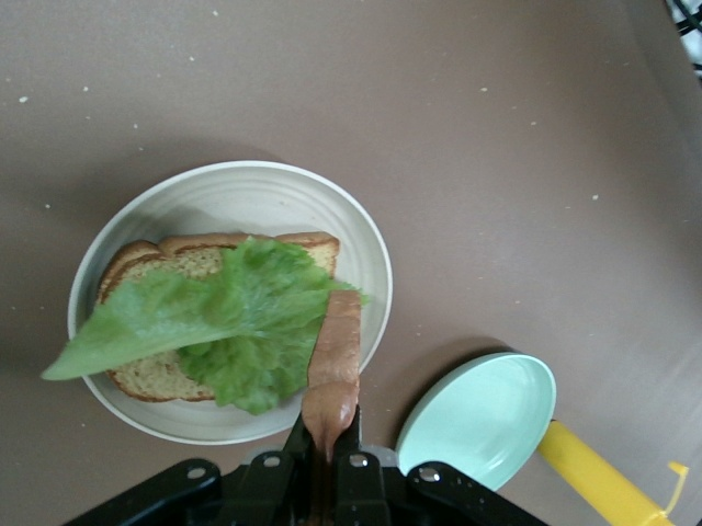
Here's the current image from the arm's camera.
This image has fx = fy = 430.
How far off is the ruffled lettuce leaf at <219, 318> from whoever took this picture?
1: 0.22 meters
2: 0.10 meters
3: 0.05 meters
4: 0.48 meters
1: 0.22 meters

How far off is point <204, 364> from whoever took this picture?
1: 0.17 meters
2: 0.26 meters
2: 0.26 meters

How far off is the bottom bread slice at <154, 378> from whoever took this picture?
1: 0.26 meters
2: 0.37 meters
3: 0.53 meters
4: 0.18 meters
1: 0.26 meters

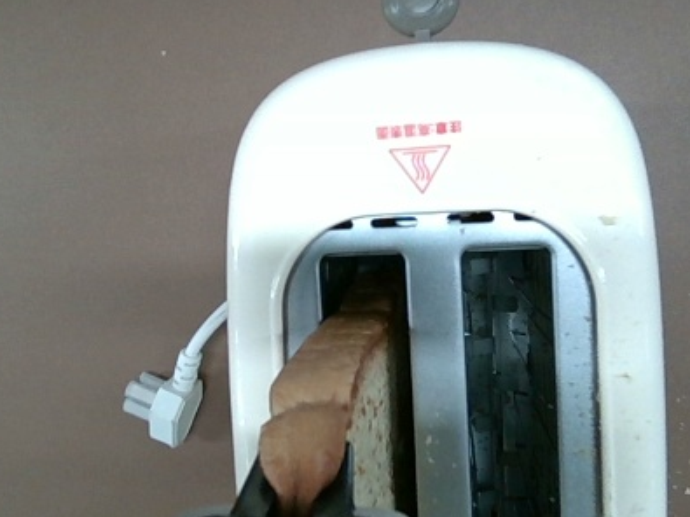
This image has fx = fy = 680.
How far off is point <650, 140> from whoever took this picture?
1: 0.33 meters
2: 0.58 meters
3: 1.02 meters
1: 0.33 meters

How far off is the bread slice at <341, 393> from whoever took this picture?
1: 0.07 meters
2: 0.15 meters
2: 0.15 meters

How far off is point <339, 212> from whoever took this picture?
1: 0.19 meters
2: 0.13 meters
1: 0.19 meters

